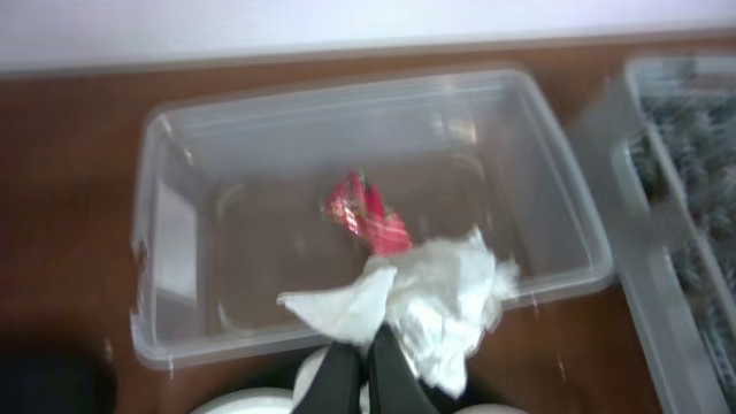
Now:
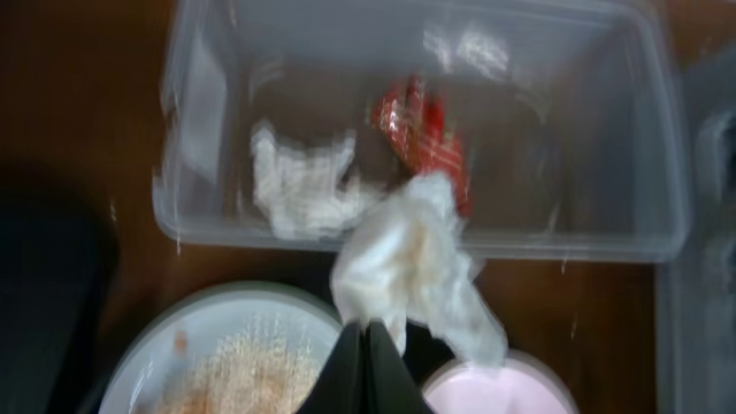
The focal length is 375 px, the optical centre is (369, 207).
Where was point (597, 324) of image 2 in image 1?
[585, 357]
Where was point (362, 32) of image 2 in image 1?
[303, 144]
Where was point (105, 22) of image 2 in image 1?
[89, 184]
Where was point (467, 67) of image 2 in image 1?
[402, 145]
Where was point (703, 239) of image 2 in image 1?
[645, 254]
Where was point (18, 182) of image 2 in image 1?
[20, 343]
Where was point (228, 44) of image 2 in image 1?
[190, 181]
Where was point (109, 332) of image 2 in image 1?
out of view
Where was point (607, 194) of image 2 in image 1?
[549, 233]
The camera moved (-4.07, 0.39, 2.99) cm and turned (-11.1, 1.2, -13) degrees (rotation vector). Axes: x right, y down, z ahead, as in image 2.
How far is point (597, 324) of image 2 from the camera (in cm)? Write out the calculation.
Same point in image 1: (585, 357)
Lens distortion: small
Corrected for the turn = (585, 357) rotated by (11.1, -1.2, 13) degrees = (533, 317)
Parallax in x = 533 - 597 = -64 px
Pixels from centre = 533 - 369 = 164 px
Depth = (focal length × move right - pixels from centre × move ahead) / parallax = (375 × (-4.07) - 164 × 2.99) / (-64) = (-1526.25 - 490.36) / (-64) = -2016.61 / (-64) = 31.5 cm
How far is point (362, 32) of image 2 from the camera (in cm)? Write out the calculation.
Same point in image 1: (303, 144)
Lens distortion: small
Corrected for the turn = (303, 144) rotated by (11.1, -1.2, 13) degrees = (316, 51)
Parallax in x = 316 - 362 = -46 px
Pixels from centre = 316 - 369 = -53 px
Depth = (focal length × move right - pixels from centre × move ahead) / parallax = (375 × (-4.07) - (-53) × 2.99) / (-46) = (-1526.25 - (-158.47)) / (-46) = -1367.78 / (-46) = 29.7 cm
